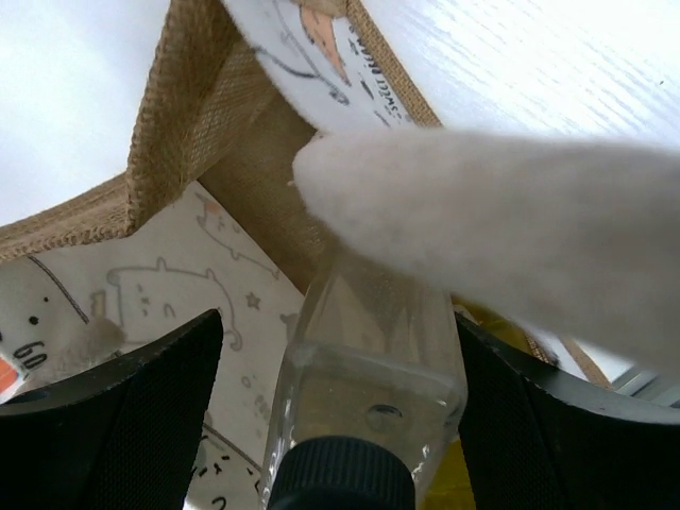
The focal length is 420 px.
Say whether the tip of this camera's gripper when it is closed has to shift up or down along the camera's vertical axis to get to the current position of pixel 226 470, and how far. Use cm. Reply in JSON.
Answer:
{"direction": "down", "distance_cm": 5.6}

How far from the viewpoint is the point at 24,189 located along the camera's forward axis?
26.8cm

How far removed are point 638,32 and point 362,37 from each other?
0.128 metres

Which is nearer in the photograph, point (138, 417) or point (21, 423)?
point (21, 423)

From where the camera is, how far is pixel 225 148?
0.149 metres

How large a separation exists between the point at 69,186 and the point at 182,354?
21.4cm

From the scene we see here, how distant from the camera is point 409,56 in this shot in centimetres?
20.8

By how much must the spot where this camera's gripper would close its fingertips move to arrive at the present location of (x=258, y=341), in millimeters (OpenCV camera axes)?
(-36, 21, 56)

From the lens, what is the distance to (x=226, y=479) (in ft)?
0.478

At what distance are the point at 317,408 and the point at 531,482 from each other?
0.152 feet

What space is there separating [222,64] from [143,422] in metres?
0.086

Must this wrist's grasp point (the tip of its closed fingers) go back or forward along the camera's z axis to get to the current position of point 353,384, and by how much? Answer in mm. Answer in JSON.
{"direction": "back", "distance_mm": 53}

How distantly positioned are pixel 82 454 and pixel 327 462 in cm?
4.3

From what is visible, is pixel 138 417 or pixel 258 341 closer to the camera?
pixel 138 417

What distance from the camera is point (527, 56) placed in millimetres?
201

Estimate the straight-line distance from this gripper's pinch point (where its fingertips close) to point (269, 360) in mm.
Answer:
68

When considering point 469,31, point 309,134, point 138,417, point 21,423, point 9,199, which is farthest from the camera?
point 9,199

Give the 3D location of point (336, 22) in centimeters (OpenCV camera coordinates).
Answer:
(-0.2, -10.3, 18.0)

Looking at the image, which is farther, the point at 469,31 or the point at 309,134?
the point at 309,134

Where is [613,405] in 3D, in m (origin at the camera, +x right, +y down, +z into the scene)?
(0.046, 0.025, 0.070)

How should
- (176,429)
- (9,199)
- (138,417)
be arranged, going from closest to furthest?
(138,417) < (176,429) < (9,199)

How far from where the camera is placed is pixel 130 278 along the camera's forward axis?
162 mm

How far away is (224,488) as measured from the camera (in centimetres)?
14.3

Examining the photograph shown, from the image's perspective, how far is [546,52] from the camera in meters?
0.199

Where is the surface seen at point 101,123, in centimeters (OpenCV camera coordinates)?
(-14.0, -7.9, 24.2)

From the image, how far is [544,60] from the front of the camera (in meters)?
0.201
